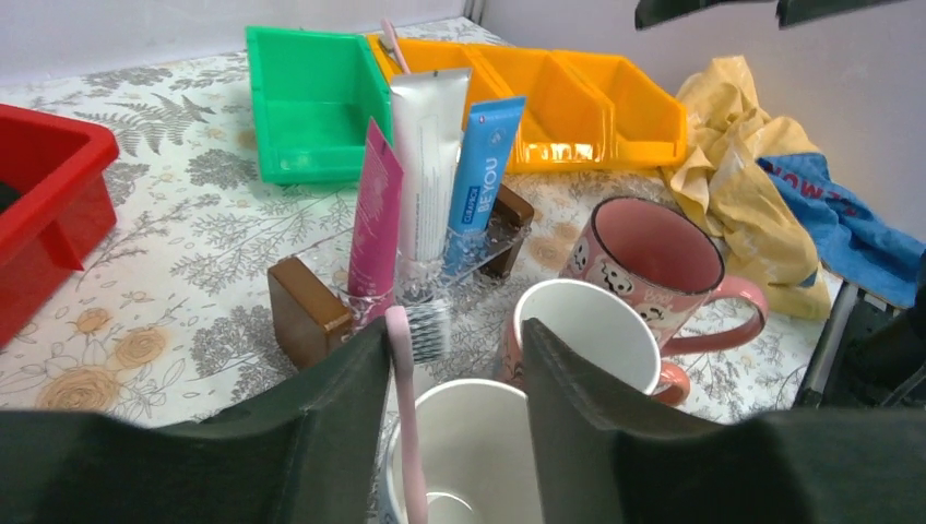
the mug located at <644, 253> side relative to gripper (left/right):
Right
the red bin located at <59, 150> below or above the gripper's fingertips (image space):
Above
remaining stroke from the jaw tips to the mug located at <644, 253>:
14.0 cm
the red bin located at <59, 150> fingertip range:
33.7 cm
